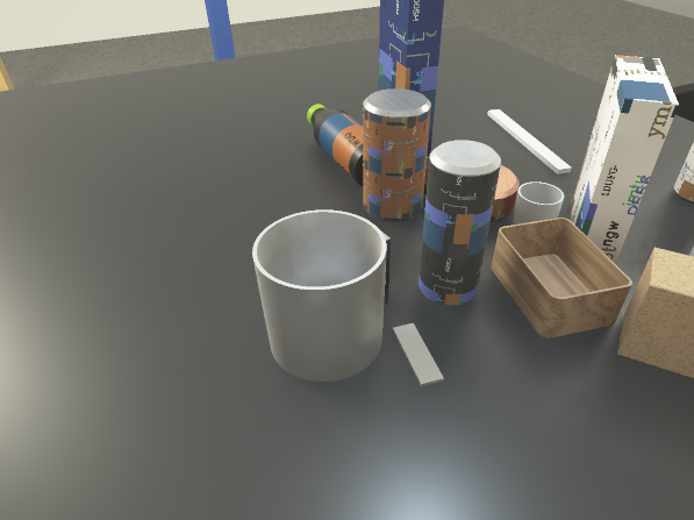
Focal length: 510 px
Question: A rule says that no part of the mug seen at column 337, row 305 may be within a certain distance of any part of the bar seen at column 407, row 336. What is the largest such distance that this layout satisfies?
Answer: About 1.0 centimeters.

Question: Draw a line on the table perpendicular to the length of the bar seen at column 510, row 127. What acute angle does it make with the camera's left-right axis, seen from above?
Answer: About 13°.

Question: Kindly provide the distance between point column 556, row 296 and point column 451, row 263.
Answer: About 11.2 centimeters.

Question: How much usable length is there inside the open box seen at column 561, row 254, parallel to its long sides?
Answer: About 9.8 centimeters.

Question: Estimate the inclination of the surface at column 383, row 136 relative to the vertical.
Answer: About 0°.

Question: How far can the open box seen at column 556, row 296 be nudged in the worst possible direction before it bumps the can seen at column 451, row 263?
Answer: About 2.5 centimeters.

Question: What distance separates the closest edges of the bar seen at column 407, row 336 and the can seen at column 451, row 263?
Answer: About 3.2 centimeters.

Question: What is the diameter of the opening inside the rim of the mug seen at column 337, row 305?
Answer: About 8.9 centimeters.

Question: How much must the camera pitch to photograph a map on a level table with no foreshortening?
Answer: About 52°.

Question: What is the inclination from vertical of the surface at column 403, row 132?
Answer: About 0°.

